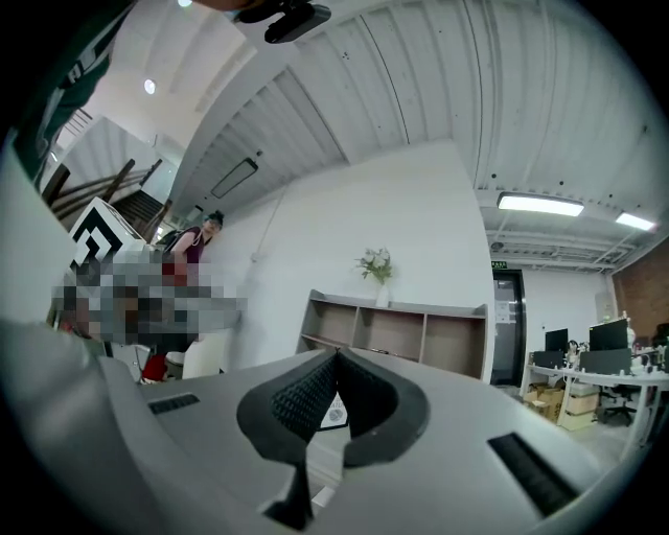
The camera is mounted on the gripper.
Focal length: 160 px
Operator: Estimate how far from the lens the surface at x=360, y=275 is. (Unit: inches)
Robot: 40.8 in
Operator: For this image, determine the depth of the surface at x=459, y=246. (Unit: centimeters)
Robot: 79.9 cm
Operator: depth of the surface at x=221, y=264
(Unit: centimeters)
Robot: 220.4 cm
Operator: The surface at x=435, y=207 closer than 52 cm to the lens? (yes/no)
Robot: no
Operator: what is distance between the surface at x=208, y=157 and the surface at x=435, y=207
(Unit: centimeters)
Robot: 319.2 cm
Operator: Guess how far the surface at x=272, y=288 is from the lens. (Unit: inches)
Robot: 54.7 in
